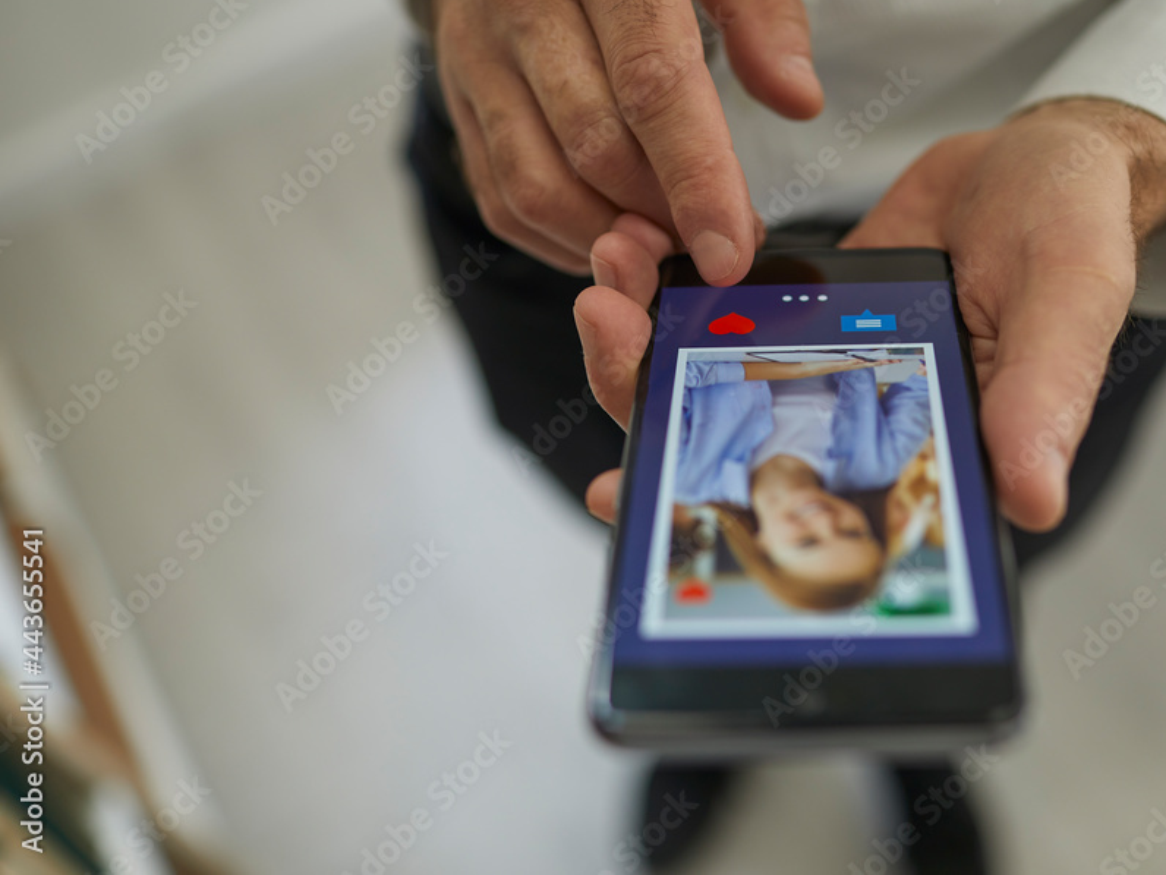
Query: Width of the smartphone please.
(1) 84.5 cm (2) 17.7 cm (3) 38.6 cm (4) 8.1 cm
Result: (4)
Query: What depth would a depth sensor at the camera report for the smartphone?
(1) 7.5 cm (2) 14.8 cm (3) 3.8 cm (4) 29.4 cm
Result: (4)
